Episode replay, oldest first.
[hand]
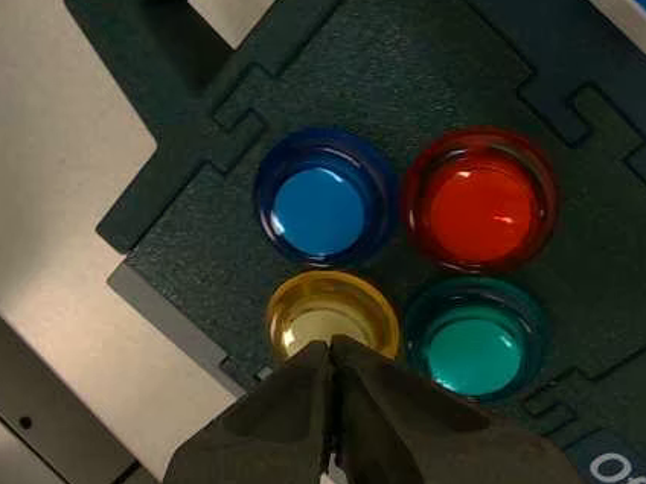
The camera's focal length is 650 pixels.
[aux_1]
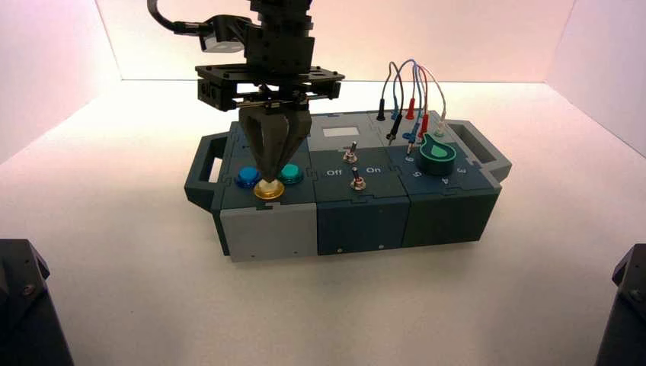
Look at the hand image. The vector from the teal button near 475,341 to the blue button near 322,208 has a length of 2 inches.
